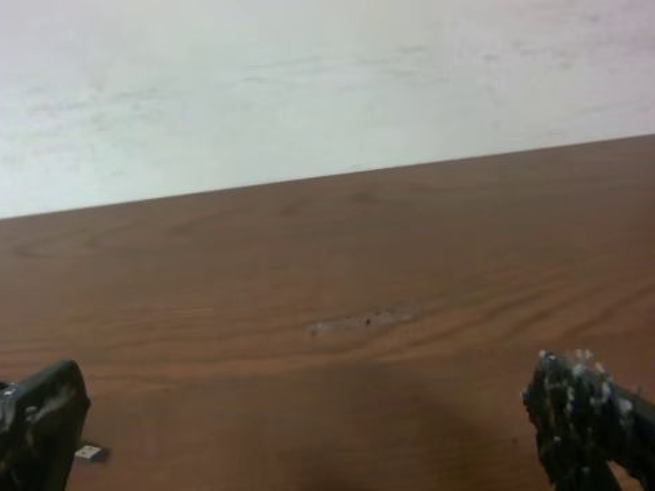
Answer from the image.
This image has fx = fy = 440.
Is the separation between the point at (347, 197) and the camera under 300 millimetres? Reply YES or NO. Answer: NO
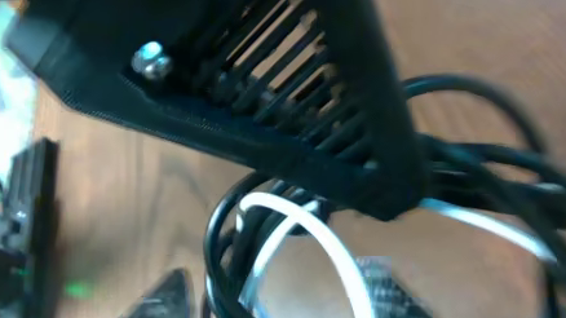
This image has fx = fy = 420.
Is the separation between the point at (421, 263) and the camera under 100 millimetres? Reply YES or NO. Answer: NO
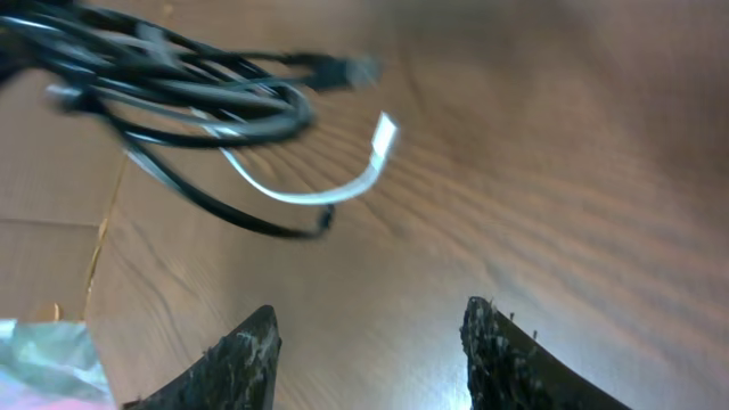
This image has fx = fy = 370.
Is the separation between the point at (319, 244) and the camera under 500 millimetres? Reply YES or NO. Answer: YES
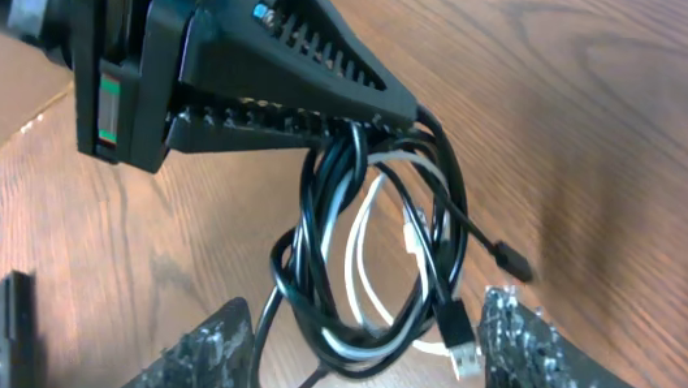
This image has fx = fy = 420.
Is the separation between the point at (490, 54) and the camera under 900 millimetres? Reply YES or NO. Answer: YES
